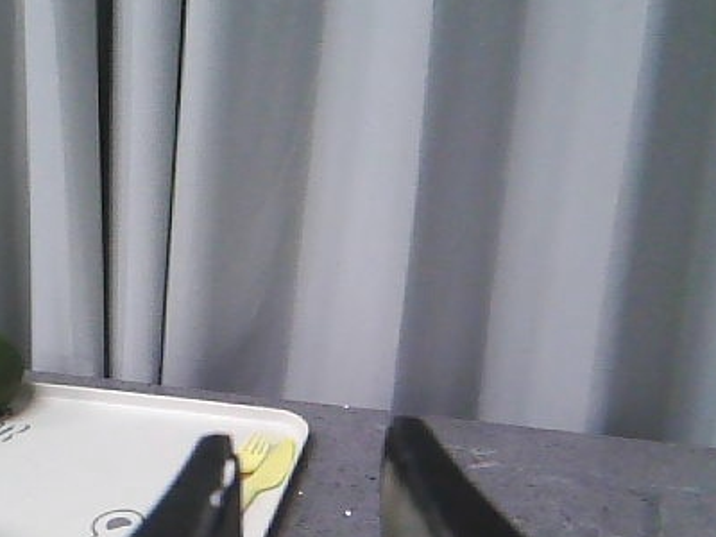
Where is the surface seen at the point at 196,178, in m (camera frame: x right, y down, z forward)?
(-0.140, -0.078, 0.752)

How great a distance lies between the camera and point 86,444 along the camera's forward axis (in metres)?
0.692

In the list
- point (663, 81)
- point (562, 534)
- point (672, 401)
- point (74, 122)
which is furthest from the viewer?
point (672, 401)

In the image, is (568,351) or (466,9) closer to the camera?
(466,9)

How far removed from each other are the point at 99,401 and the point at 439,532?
0.722 m

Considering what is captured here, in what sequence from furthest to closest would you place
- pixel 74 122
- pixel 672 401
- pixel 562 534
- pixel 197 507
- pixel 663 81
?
pixel 672 401, pixel 74 122, pixel 663 81, pixel 562 534, pixel 197 507

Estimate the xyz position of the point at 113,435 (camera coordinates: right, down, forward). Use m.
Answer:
(-0.199, 0.136, 0.711)

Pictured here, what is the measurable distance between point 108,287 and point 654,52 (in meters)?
0.506

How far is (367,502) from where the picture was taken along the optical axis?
2.129ft

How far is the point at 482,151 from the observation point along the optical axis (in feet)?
2.476

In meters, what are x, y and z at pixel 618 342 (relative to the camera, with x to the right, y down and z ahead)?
(0.218, 0.062, 0.761)

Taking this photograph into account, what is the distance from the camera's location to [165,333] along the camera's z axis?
0.811m

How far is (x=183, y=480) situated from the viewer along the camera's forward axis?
9.7 centimetres

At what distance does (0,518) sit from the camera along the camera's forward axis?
0.591m

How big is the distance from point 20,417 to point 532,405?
0.445 m

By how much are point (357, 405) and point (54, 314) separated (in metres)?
0.295

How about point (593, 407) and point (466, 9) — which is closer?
point (466, 9)

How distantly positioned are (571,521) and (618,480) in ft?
0.250

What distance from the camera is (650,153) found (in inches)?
28.19

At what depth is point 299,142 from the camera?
78.6 centimetres

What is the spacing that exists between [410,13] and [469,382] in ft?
1.108

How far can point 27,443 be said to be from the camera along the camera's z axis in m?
0.689
